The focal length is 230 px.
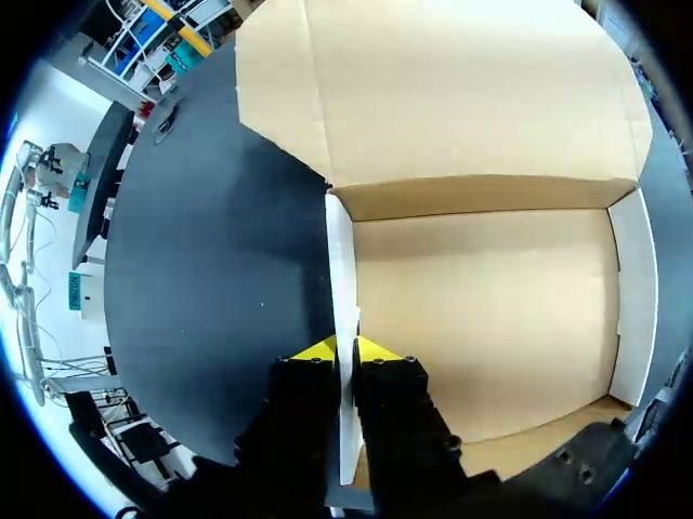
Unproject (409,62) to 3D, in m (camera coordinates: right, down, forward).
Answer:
(0.024, -0.074, 0.063)

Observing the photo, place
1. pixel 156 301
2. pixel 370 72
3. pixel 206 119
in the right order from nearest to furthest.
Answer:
pixel 370 72 < pixel 156 301 < pixel 206 119

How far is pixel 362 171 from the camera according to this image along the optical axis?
82 millimetres

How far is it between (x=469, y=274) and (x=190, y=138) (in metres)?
0.309

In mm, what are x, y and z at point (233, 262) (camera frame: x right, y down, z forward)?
(-80, 6, 145)

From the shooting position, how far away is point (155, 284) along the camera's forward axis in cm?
17.6

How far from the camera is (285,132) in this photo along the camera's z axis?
0.079 metres

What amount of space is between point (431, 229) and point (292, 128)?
8.3 centimetres

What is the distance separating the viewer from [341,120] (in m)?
0.075

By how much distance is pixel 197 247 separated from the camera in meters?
0.160

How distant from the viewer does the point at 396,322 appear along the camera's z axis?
0.115 m

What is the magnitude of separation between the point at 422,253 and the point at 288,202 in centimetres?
8.6

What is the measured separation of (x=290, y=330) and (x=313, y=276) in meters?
0.035

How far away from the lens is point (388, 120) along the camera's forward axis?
7.3 centimetres

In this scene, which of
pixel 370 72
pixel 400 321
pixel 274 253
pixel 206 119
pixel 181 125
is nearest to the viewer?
pixel 370 72

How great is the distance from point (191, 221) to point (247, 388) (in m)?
0.148

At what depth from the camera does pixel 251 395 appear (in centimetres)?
12.5

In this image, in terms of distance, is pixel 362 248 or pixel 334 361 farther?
pixel 362 248

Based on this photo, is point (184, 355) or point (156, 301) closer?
point (184, 355)

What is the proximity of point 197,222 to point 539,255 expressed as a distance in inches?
9.67

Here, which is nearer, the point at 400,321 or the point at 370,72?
the point at 370,72

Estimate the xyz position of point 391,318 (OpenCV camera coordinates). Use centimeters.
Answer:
(2.3, 3.4, 11.6)

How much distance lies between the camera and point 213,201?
0.162m
